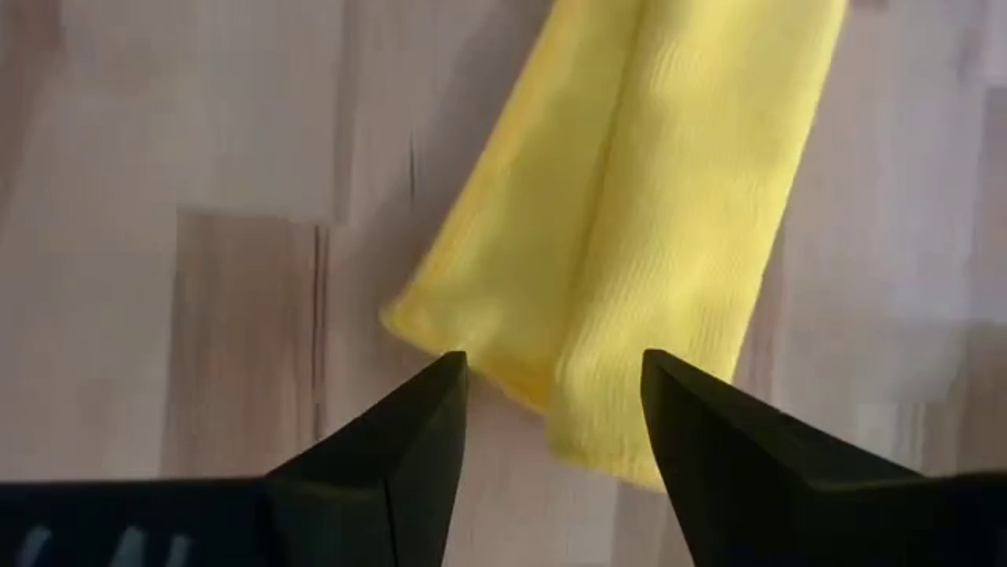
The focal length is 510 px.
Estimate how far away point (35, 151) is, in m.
0.131
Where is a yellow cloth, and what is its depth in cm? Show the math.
Position in the image: (600, 254)
Endpoints: (500, 117), (765, 262)
Span in the image = sqrt((765 - 500)^2 + (262 - 117)^2) = 302 px
True span ≈ 8.8 cm
Depth = focal length * true span / span in the image = 510 * 8.8 / 302 = 14.9 cm
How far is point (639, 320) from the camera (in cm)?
13.6
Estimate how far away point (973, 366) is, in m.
0.190
